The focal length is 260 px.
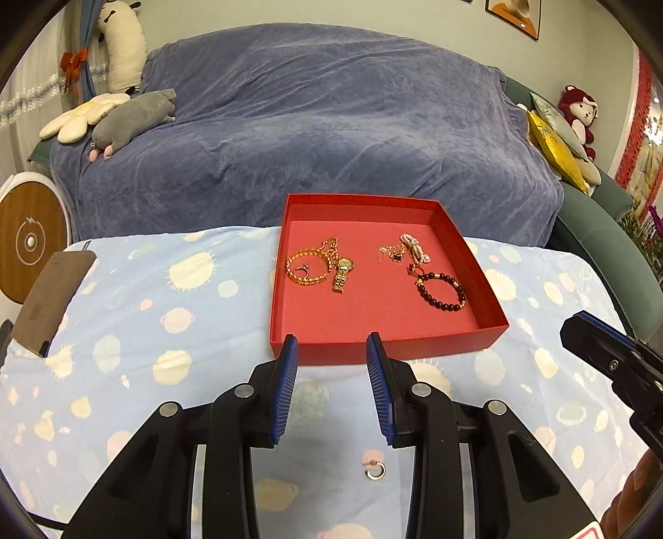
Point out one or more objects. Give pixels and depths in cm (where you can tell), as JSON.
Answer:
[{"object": "dark bead bracelet", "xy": [440, 290]}, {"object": "brown flat case", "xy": [52, 300]}, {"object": "blue-grey throw", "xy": [323, 137], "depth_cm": 69.7}, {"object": "gold chain", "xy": [309, 265]}, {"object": "gold watch", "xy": [343, 271], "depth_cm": 31.6}, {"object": "red tray", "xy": [390, 346]}]

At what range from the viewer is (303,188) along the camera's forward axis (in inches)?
28.79

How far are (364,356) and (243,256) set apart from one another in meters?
0.205

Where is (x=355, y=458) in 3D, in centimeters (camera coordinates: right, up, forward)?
(1.9, -15.4, 18.1)

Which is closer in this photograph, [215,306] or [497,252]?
[215,306]

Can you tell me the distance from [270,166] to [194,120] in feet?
1.740

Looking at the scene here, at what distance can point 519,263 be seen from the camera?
1.243 feet

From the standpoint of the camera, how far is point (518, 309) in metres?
0.306

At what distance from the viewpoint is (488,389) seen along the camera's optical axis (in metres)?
0.227

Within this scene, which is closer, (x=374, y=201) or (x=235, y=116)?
(x=374, y=201)

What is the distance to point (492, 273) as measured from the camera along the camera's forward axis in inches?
13.84

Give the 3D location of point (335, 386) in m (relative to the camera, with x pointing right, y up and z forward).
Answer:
(0.002, -0.099, 0.223)

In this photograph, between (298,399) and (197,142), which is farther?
(197,142)

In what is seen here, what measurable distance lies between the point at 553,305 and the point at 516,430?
414 millimetres

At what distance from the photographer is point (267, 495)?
150 mm

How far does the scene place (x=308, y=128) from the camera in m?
0.722

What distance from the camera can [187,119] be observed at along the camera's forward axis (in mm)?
824

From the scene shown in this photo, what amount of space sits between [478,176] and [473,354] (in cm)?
74.0
